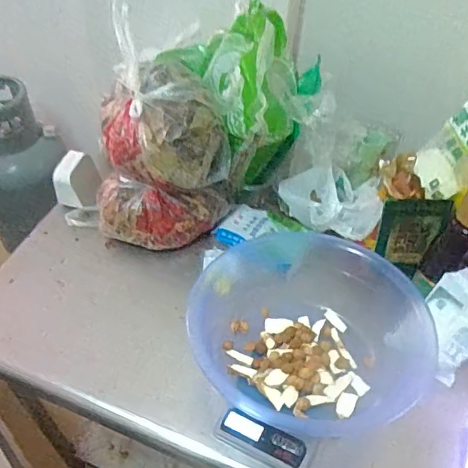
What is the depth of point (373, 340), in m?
0.650
